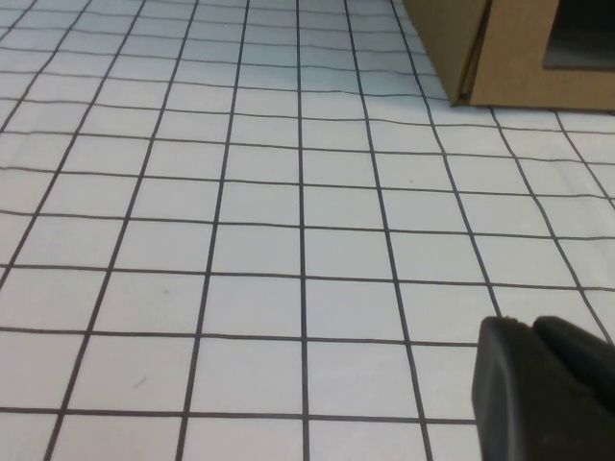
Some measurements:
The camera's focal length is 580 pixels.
Q1. I'm trying to tell which is farther from the camera, the spot at pixel (562, 264) or the spot at pixel (312, 127).
A1. spot at pixel (312, 127)

Q2. Depth to the spot at pixel (204, 279), please. Use m. Digits only.
A2. 0.289

Q3. depth of the spot at pixel (133, 46)
Use m. Digits only.
A3. 0.476

Q4. Given 0.2m, is the spot at pixel (492, 37) nearer the camera than that?
A4. no

